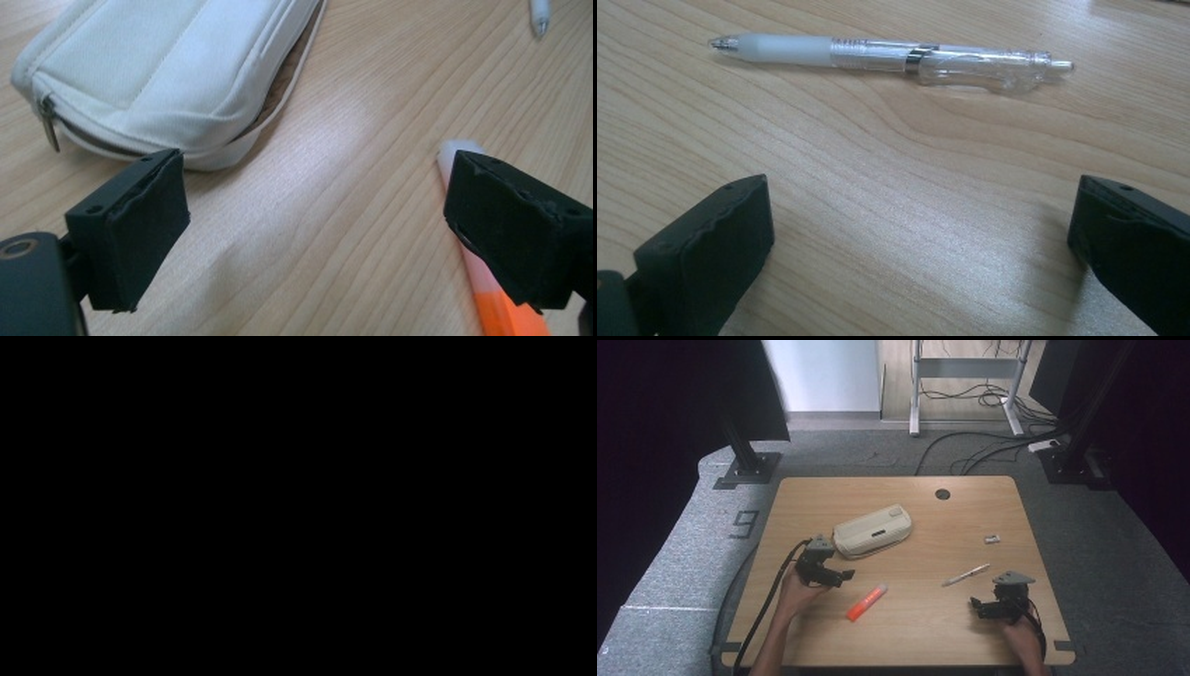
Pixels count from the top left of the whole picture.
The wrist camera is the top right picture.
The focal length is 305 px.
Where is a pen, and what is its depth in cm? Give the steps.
Position in the image: (891, 57)
Opposite edges: (714, 50), (1065, 75)
Span in pixels = sqrt((1065 - 714)**2 + (75 - 50)**2) = 352 px
Real span ~ 14.6 cm
Distance = focal length * real span / span in pixels = 305 * 14.6 / 352 = 12.7 cm
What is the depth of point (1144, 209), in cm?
6.4
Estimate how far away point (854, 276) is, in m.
0.093
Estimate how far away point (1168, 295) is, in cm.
6.0
